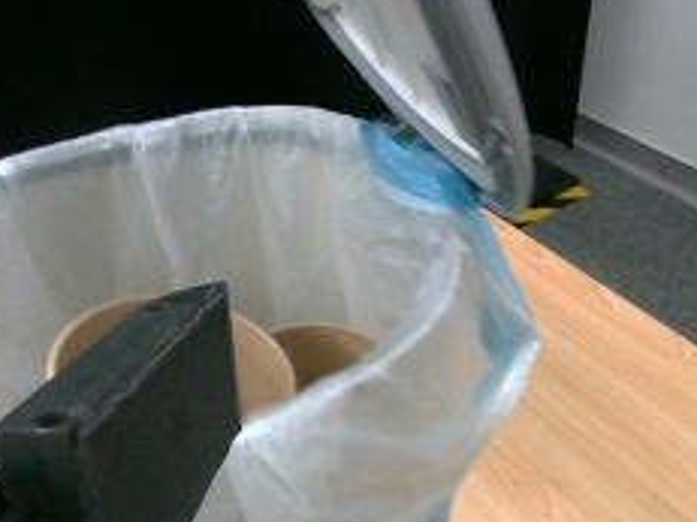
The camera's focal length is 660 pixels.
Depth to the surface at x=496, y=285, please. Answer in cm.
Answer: About 22.3 cm.
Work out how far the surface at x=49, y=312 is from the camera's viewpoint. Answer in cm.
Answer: About 31.3 cm.
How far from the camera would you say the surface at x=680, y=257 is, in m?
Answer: About 1.445 m.
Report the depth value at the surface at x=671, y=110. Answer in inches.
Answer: About 62.8 in.
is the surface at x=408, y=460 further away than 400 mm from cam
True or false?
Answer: False.
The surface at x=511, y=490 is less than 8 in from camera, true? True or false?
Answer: False.
